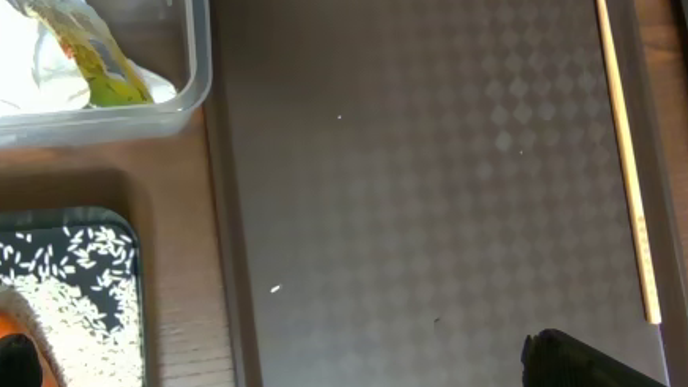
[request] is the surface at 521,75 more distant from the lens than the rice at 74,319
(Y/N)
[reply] Y.
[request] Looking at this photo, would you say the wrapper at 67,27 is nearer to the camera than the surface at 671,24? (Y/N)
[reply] Y.
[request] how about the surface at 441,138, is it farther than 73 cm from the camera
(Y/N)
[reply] N.
